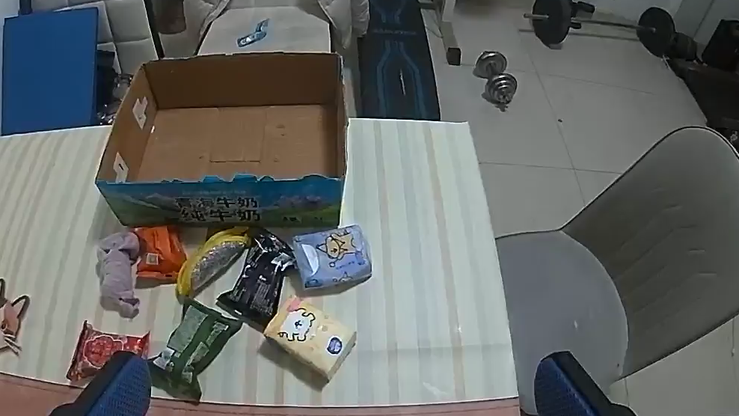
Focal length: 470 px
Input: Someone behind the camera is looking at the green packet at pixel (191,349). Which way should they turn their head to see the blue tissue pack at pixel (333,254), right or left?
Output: right
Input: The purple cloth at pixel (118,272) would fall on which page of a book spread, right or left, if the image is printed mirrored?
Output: right
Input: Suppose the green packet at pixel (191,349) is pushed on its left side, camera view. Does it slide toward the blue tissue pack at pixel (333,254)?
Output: yes
